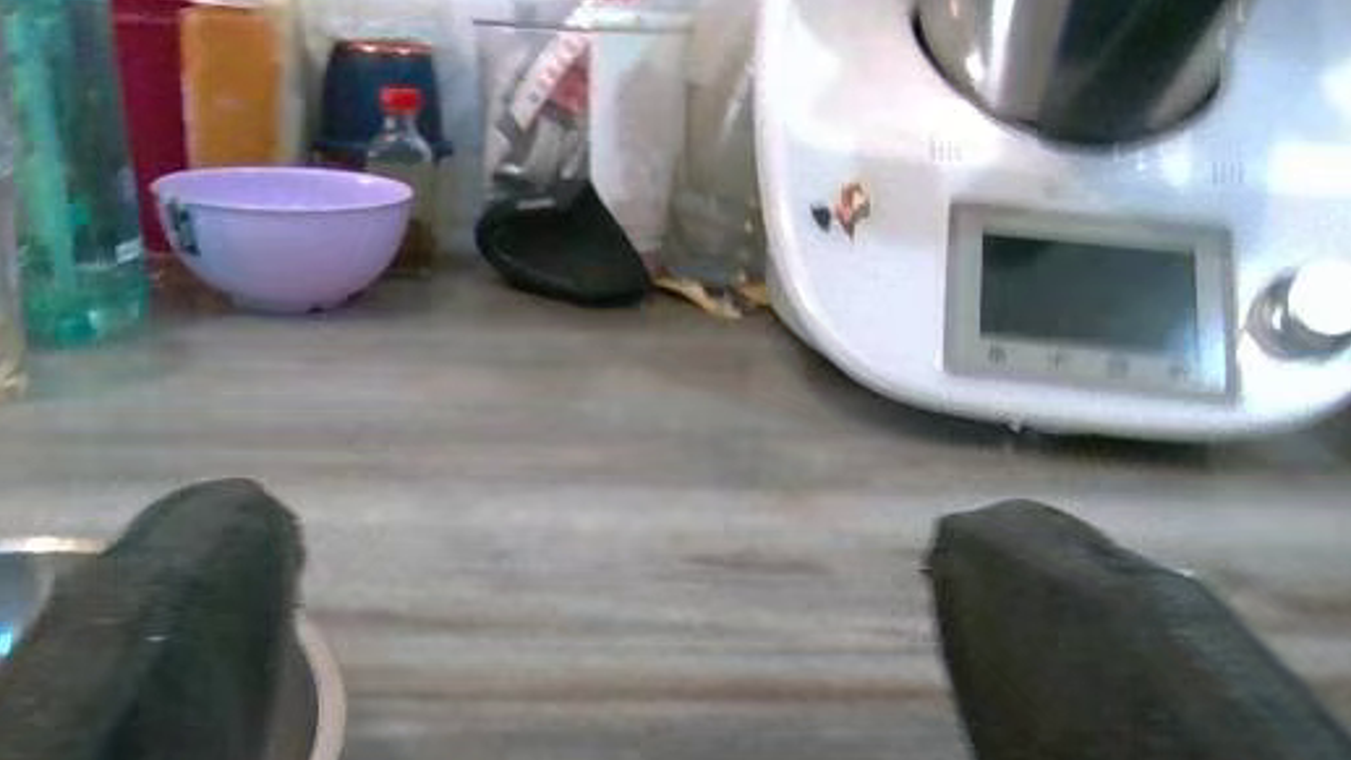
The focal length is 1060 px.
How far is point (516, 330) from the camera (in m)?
0.575
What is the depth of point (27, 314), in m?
0.475
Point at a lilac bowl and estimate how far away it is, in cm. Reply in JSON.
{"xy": [291, 241], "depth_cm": 54.1}
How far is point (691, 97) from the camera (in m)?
0.666
